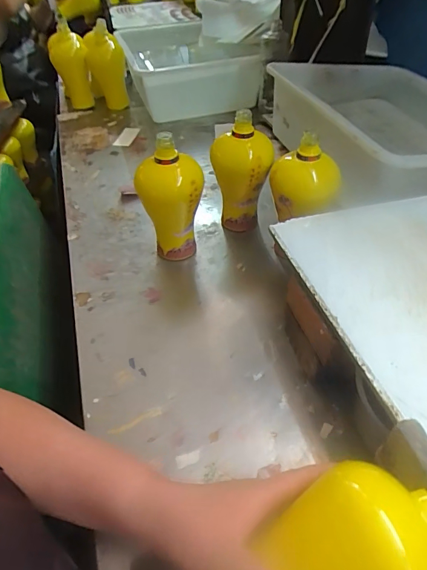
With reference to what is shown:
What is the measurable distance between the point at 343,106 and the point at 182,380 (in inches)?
31.00

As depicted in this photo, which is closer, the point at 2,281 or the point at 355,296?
the point at 355,296

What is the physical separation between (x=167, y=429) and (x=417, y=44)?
112.5 cm

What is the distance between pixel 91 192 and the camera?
835 mm

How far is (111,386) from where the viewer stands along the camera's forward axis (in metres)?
0.513

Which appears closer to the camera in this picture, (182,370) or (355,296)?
(355,296)

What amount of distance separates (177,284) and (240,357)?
183 mm

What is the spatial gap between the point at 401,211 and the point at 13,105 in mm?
1164

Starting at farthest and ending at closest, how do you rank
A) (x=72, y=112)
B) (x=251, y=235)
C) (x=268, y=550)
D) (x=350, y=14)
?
(x=72, y=112), (x=350, y=14), (x=251, y=235), (x=268, y=550)

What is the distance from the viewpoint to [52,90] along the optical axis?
1.373 meters

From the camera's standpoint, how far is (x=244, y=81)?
40.00 inches

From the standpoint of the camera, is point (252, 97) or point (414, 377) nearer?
point (414, 377)

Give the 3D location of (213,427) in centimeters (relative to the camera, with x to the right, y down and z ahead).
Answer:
(0.0, 17.0, 46.8)

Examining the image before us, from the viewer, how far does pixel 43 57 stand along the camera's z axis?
1339 millimetres

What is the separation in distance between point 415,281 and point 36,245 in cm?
78.1

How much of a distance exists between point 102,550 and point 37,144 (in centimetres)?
140.8

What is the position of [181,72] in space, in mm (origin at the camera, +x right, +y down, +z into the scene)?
(-77, -508, 935)

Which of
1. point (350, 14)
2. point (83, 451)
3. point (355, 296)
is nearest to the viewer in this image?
point (83, 451)

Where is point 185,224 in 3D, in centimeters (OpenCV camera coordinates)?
(-4.5, -9.7, 62.9)

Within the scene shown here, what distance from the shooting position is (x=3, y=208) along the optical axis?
78.4 centimetres

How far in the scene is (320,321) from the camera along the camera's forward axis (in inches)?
17.99

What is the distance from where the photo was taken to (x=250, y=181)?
649 mm

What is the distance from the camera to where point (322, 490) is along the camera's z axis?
280 millimetres
